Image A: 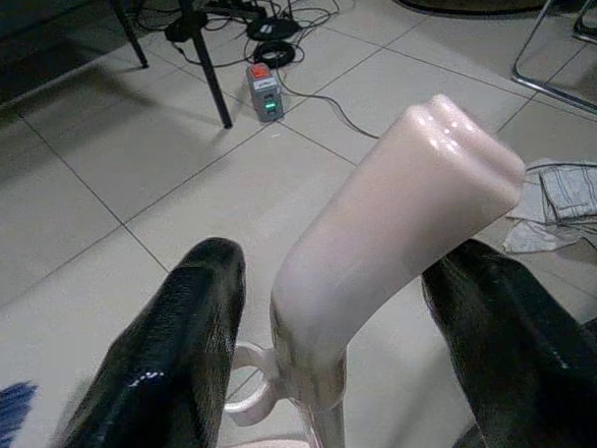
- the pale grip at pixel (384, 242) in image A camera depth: 7.3 centimeters
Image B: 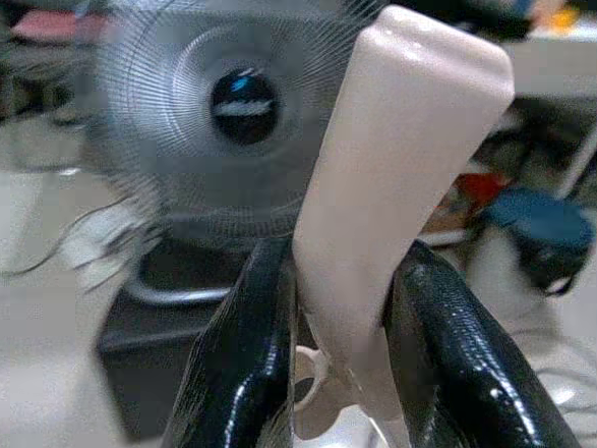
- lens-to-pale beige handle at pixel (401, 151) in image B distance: 6.6 centimeters
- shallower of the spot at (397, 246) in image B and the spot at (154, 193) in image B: The spot at (397, 246) in image B
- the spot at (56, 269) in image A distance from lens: 101.0 centimeters
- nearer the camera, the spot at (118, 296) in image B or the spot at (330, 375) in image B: The spot at (330, 375) in image B
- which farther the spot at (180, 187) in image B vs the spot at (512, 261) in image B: The spot at (512, 261) in image B
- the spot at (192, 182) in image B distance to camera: 61.0 centimeters
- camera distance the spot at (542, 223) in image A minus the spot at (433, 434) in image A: 19.6 centimeters
